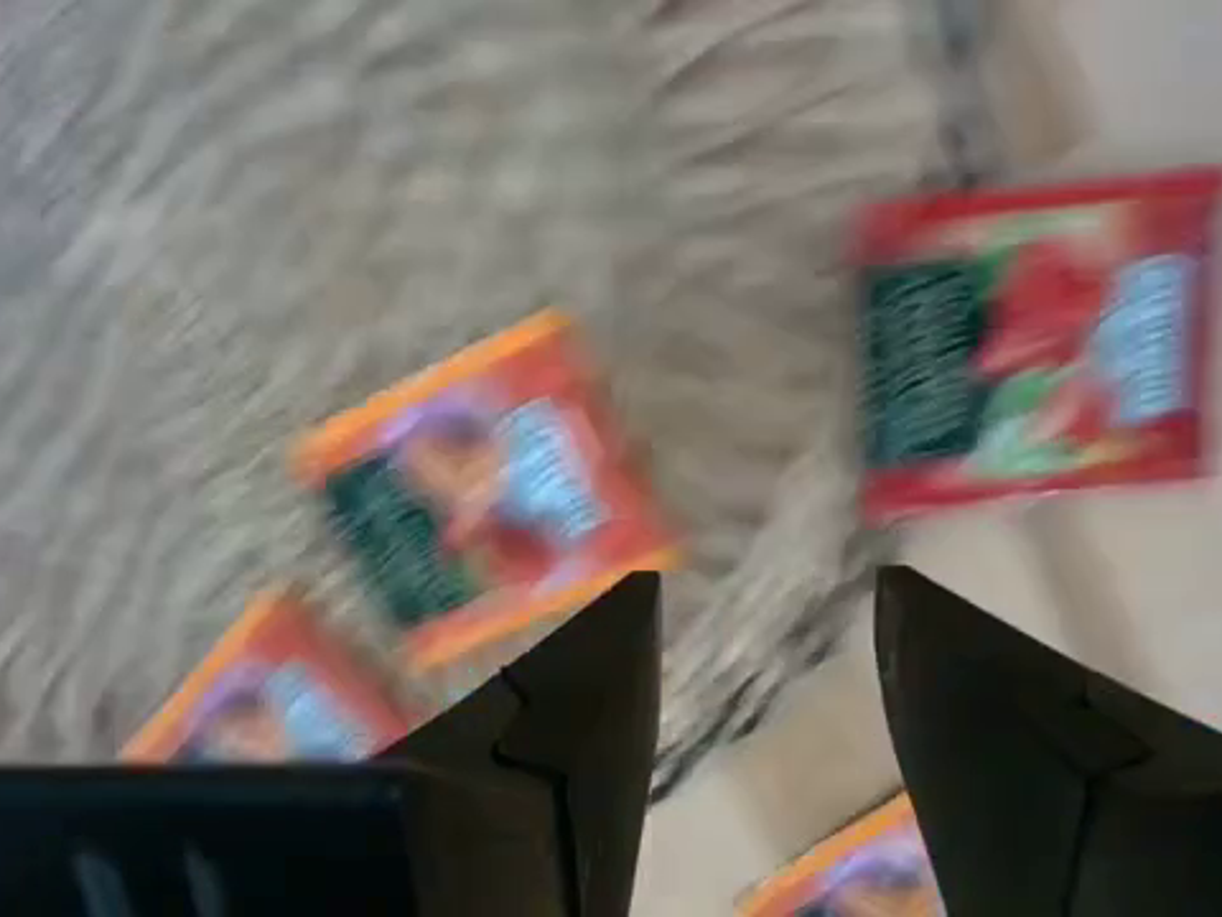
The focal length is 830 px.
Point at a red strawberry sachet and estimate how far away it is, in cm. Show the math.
Pixel: (1039, 284)
Edge pixels: (867, 362), (1209, 327)
Apparent size = sqrt((1209 - 867)^2 + (362 - 327)^2) = 344 px
Real size ≈ 6.7 cm
Depth = focal length * real size / apparent size = 830 * 6.7 / 344 = 16.2 cm
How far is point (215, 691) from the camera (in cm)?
22.3
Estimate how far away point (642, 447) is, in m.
0.19
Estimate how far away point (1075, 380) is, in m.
0.17
